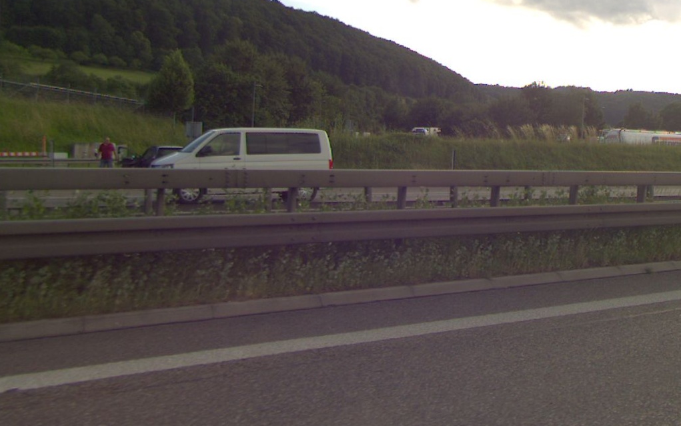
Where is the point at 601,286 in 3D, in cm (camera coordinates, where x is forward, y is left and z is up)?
(702, -289, -79)

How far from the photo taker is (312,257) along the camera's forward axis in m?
7.07

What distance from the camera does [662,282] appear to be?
23.7 ft

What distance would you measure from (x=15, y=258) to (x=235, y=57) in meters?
66.6

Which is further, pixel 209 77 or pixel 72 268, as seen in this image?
pixel 209 77

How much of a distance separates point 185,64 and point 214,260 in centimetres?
5538

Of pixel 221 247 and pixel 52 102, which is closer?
pixel 221 247

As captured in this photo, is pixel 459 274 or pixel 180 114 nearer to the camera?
pixel 459 274

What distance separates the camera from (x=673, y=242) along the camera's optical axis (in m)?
8.82

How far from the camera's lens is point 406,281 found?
691cm

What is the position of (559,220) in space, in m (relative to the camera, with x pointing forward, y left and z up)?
(8.17, -2.81, -0.11)

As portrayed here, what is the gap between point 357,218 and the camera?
7.19 metres

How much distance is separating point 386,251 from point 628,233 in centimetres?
376

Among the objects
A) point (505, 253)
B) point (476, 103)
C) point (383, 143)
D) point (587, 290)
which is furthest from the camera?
point (476, 103)

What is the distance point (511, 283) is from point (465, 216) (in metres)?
0.96

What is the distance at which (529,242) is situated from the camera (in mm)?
8000

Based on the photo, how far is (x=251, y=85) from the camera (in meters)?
69.6

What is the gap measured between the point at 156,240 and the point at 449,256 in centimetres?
313

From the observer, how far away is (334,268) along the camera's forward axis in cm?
693

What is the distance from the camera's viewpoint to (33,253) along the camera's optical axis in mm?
6324

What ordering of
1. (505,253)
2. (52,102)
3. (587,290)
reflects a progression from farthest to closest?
(52,102) → (505,253) → (587,290)

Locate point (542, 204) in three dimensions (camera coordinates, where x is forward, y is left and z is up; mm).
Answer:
(8122, -2575, 88)

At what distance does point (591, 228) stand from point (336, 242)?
3.74m
